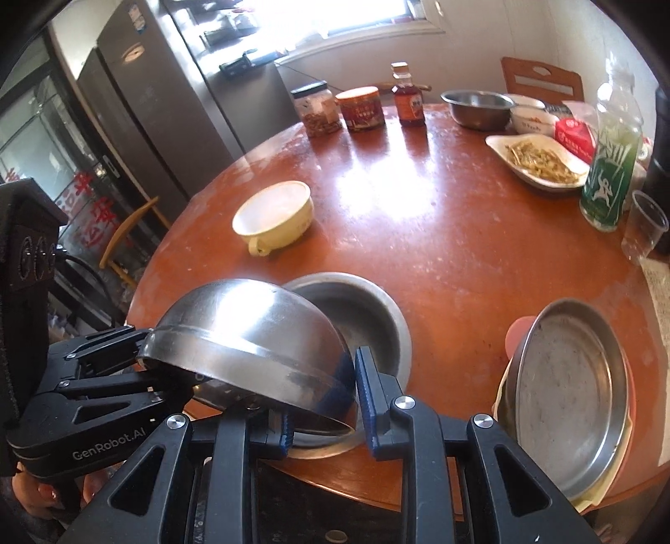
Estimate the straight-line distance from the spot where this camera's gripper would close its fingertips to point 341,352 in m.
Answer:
0.02

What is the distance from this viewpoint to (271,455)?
0.07 meters

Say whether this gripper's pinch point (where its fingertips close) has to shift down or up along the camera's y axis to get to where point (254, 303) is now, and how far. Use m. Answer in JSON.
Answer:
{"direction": "up", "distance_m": 0.030}

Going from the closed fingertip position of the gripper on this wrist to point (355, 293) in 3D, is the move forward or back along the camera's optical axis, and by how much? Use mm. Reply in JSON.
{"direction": "forward", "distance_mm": 82}

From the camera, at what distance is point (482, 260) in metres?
0.23

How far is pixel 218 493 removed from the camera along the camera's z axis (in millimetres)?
42

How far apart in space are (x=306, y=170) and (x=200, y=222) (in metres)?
0.25

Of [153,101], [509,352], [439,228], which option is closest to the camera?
[509,352]

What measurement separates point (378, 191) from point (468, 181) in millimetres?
135

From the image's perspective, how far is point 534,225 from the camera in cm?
23.1

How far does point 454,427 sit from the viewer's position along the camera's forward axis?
70mm

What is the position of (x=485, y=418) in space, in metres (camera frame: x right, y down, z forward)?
(0.051, 0.044, 0.066)

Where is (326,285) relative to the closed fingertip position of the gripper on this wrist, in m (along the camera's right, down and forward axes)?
(-0.004, -0.037, 0.092)

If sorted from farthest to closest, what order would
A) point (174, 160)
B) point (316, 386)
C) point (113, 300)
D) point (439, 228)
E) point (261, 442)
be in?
point (113, 300), point (174, 160), point (439, 228), point (316, 386), point (261, 442)

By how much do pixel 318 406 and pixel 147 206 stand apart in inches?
56.41

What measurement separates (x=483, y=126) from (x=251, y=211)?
18.83 inches

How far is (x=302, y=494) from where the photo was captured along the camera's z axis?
25.0 centimetres

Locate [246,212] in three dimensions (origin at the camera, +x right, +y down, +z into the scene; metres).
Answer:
(-0.122, -0.107, 0.353)

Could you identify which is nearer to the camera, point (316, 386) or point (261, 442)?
point (261, 442)

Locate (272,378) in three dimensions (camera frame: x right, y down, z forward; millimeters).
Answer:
(-19, 30, 79)

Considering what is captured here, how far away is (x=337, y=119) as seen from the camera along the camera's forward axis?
0.56 metres

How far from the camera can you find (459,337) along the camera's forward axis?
19.5cm

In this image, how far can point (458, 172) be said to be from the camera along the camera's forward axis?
33.0 centimetres

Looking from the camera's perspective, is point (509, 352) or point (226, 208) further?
point (226, 208)

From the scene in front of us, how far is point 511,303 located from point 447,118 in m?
0.51

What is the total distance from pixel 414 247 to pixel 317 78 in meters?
1.39

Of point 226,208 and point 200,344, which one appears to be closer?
point 200,344
